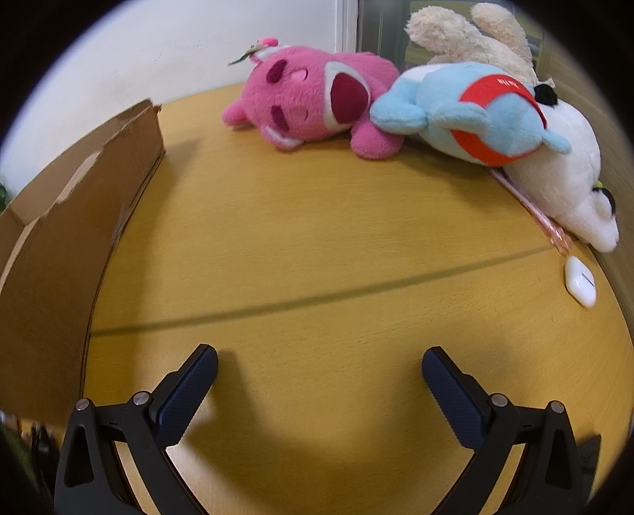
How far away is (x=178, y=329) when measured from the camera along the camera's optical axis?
0.107 meters

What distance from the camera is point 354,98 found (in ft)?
0.577

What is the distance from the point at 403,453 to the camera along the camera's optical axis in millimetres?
76

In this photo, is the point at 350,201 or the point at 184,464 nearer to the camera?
the point at 184,464

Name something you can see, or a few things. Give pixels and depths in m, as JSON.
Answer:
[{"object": "pink plush", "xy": [309, 101], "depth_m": 0.172}]

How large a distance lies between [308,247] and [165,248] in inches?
3.80

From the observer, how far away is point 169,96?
53.7 cm

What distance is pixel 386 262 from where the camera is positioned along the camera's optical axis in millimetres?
130

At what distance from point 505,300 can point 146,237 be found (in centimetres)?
24.3

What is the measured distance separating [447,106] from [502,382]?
0.179 metres

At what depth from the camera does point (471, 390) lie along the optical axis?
0.065m

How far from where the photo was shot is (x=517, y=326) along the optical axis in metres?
0.103

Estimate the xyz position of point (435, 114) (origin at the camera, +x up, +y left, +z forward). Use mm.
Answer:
(121, -89, 141)

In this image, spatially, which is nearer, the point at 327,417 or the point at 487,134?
the point at 327,417

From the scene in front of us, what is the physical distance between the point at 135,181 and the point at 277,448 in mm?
245

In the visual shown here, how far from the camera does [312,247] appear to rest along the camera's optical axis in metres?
0.137

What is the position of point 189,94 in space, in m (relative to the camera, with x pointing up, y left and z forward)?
(0.587, 0.423, 0.559)
